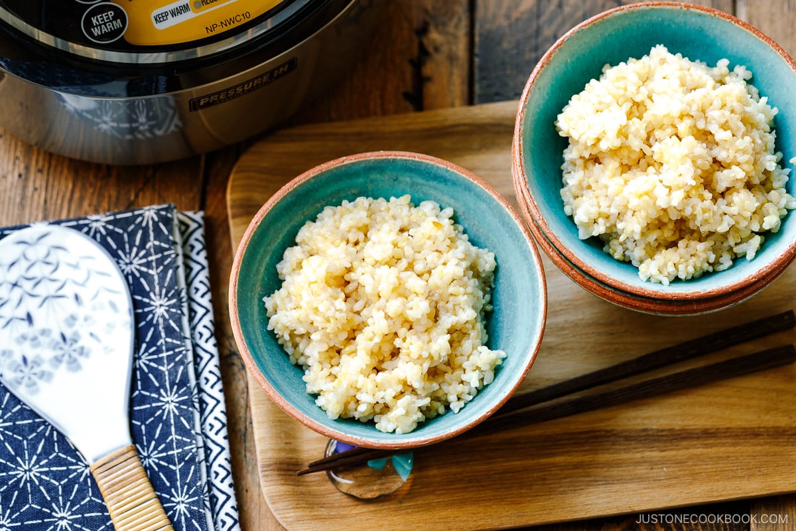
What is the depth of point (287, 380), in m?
0.643
